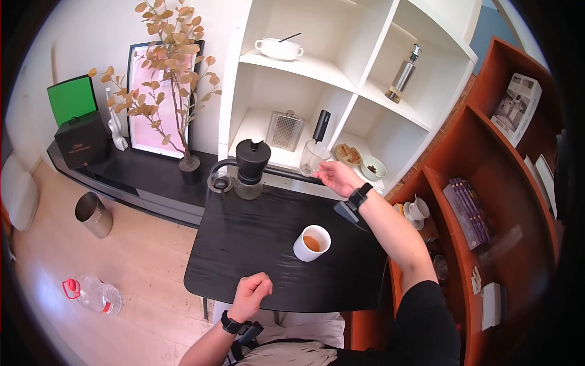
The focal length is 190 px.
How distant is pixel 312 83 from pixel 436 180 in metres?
0.649

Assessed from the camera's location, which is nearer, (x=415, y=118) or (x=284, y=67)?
(x=284, y=67)

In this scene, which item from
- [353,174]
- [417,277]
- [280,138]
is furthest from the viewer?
[280,138]

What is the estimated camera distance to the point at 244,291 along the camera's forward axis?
1.076 ft

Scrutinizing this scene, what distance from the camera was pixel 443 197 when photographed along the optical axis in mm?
460

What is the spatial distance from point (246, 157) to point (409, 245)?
0.433 meters

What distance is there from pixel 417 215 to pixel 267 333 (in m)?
0.696

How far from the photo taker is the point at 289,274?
461 mm

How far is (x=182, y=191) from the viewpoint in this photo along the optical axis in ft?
2.881

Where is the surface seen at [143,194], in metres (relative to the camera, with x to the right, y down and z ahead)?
(-0.824, 0.095, 0.857)

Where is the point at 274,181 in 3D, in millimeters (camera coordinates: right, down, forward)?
(-59, 17, 1102)

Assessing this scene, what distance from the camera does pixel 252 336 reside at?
11.98 inches

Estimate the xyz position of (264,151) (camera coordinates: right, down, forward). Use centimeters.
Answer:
(-5.3, -7.0, 48.1)

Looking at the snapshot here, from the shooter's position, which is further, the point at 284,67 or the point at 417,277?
the point at 284,67

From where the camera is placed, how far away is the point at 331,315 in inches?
19.48

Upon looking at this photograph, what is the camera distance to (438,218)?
0.637 metres

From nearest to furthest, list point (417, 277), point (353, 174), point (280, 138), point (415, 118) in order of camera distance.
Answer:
point (417, 277) → point (353, 174) → point (415, 118) → point (280, 138)

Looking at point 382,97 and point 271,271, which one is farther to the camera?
point 382,97

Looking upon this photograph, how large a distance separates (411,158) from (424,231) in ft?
1.068

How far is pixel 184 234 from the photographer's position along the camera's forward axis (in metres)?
1.027

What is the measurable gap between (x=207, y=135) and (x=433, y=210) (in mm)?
1164

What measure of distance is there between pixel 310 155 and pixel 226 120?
290 millimetres

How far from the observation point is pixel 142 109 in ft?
1.824
